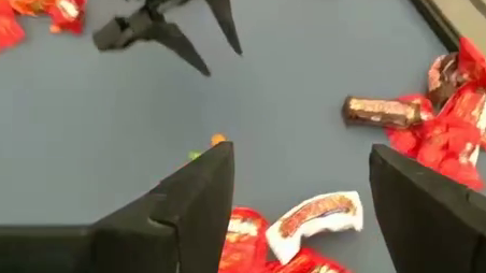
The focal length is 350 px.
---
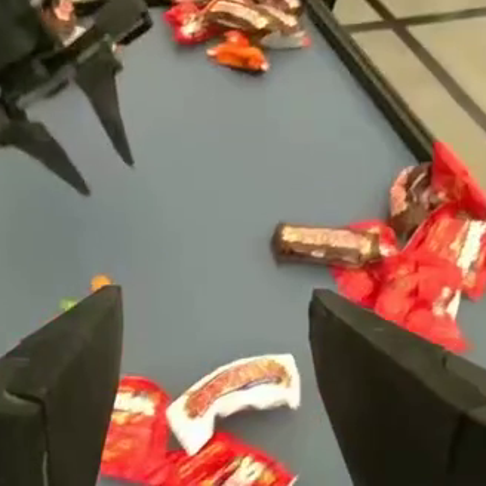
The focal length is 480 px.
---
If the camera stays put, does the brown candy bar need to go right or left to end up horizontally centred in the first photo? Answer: left
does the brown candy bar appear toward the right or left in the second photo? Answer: right
